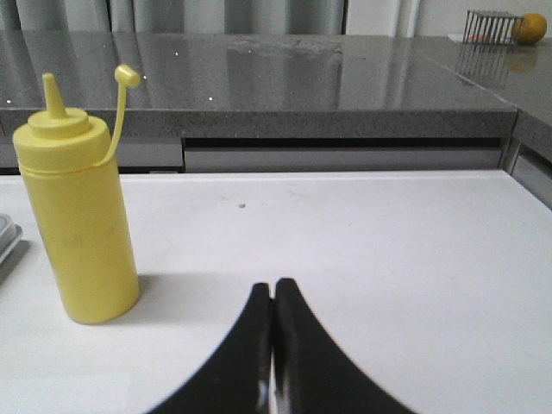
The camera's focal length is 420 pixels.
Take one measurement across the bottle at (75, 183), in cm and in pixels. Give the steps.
True size ≈ 17.2 cm
Opposite edges: (75, 320), (76, 109)
Apparent size = √((76 - 75)² + (320 - 109)²) = 211 px
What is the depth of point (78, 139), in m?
0.287
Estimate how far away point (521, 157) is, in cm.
59.5
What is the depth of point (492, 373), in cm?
32.1
